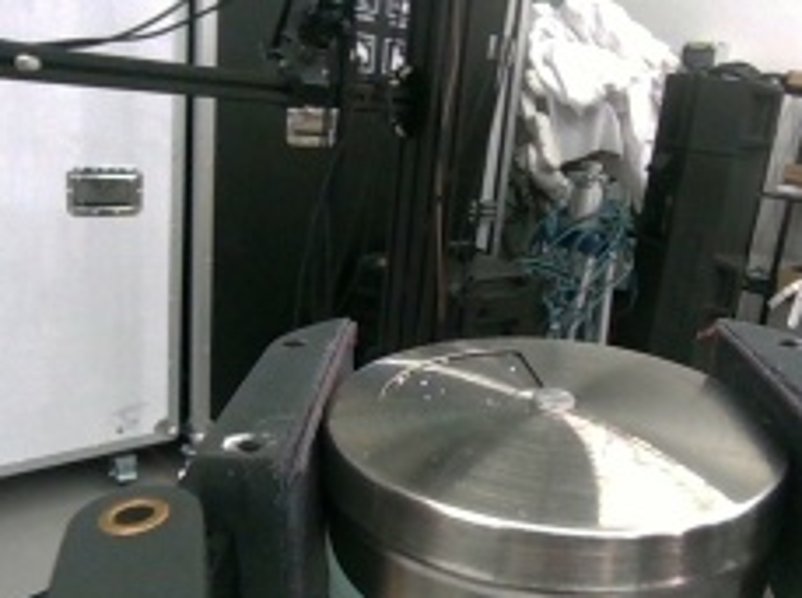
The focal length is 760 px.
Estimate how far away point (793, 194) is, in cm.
275.2
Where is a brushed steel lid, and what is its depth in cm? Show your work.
Position in the image: (551, 470)
Opposite edges: (326, 492), (774, 518)
Span in the image = √((774 − 326)² + (518 − 492)²) = 449 px
Real span ≈ 4.5 cm
Depth = focal length × real span ÷ span in the image = 760 × 4.5 ÷ 449 = 7.6 cm
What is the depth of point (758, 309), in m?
3.11
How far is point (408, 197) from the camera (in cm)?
129.0
